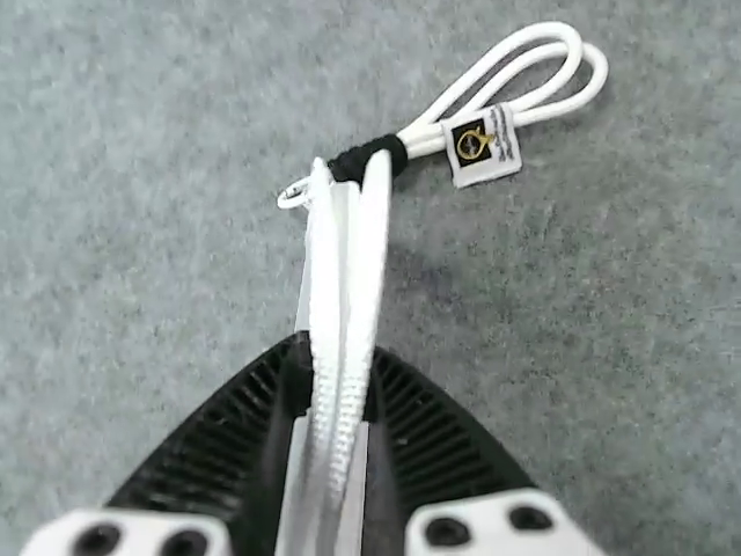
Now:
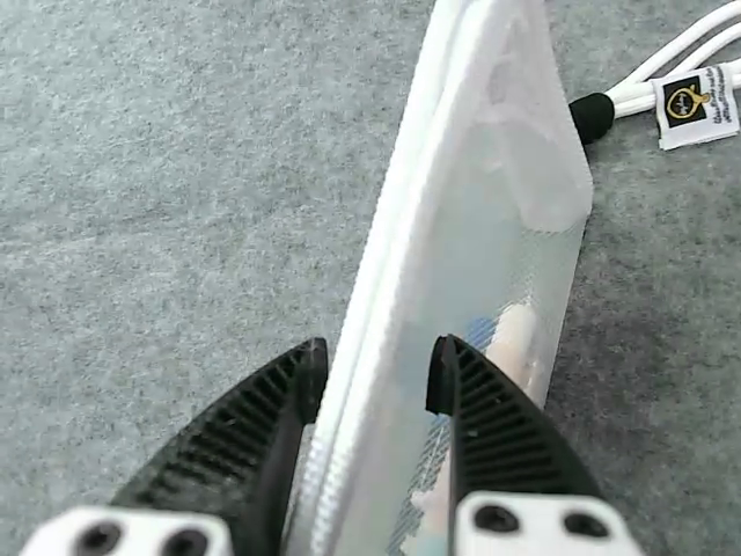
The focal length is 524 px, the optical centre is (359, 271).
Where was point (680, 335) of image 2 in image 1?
[490, 359]
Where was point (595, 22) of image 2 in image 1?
[405, 42]
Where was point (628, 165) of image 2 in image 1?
[441, 199]
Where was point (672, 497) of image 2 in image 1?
hidden
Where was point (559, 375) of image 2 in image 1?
hidden
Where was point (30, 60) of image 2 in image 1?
out of view
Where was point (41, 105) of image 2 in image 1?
out of view
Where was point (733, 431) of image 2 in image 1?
[535, 435]
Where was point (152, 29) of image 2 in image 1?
out of view
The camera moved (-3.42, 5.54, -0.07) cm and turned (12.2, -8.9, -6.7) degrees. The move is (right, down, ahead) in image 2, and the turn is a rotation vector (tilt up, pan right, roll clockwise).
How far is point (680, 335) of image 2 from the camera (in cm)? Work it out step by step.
Same point in image 1: (490, 359)
Lens distortion: small
Without the rotation = (490, 359) rotated by (-12.2, 8.9, 6.7) degrees = (573, 510)
Disparity in y = 510 - 335 = 175 px
Pixels from centre = 510 - 271 = 239 px
Depth = (focal length × move down - pixels from centre × move ahead) / disparity = (524 × 5.54 - 239 × (-0.07)) / 175 = (2902.96 - (-16.73)) / 175 = 2919.69 / 175 = 16.7 cm
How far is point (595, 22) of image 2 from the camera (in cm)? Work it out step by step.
Same point in image 1: (405, 42)
Lens distortion: small
Without the rotation = (405, 42) rotated by (-12.2, 8.9, 6.7) degrees = (503, 172)
Disparity in y = 172 - 22 = 150 px
Pixels from centre = 172 - 271 = -99 px
Depth = (focal length × move down - pixels from centre × move ahead) / disparity = (524 × 5.54 - (-99) × (-0.07)) / 150 = (2902.96 - 6.93) / 150 = 2896.03 / 150 = 19.3 cm
